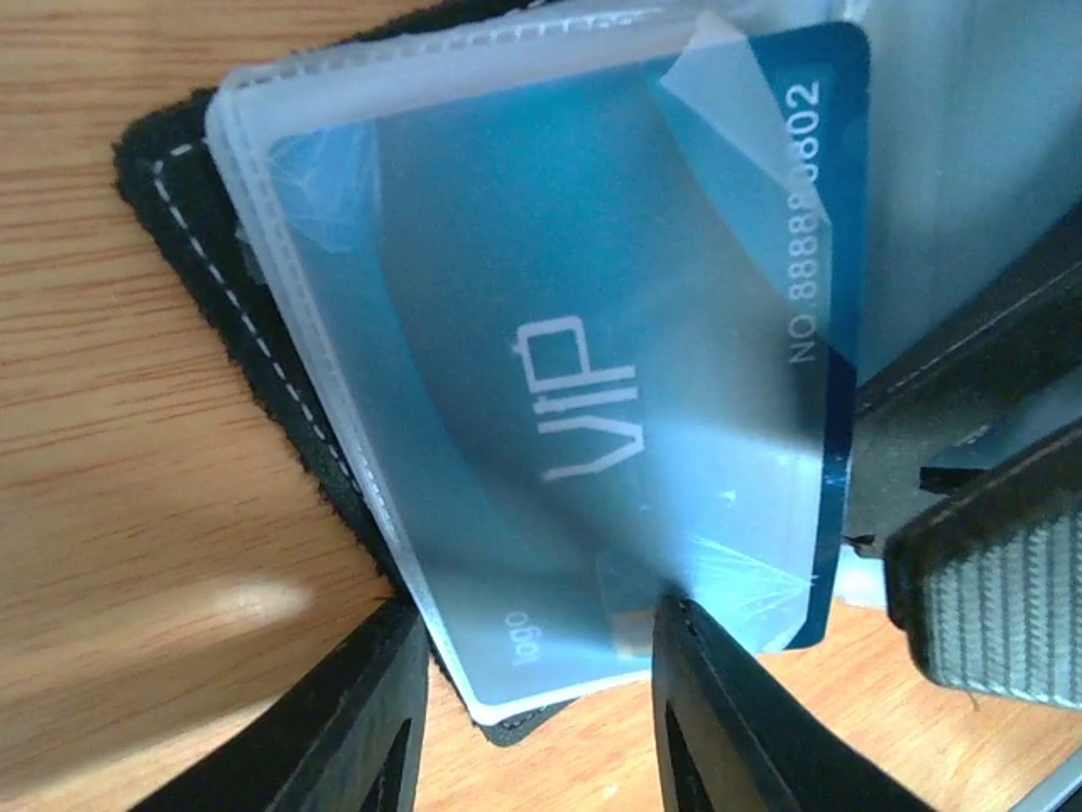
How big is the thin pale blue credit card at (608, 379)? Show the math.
Actual size ≈ 5.8 cm
Edges: (363, 432), (856, 327)
Size in pixels = √((856 − 363)² + (432 − 327)²) = 504 px
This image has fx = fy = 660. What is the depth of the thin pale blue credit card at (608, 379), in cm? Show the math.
Distance from the camera = focal length × actual size ÷ size in pixels = 660 × 5.8 ÷ 504 = 7.6 cm
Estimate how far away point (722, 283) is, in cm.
7.1
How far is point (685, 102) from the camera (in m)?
0.064
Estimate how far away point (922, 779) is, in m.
0.243
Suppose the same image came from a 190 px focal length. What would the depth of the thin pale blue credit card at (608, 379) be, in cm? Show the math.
Distance from the camera = focal length × actual size ÷ size in pixels = 190 × 5.8 ÷ 504 = 2.2 cm
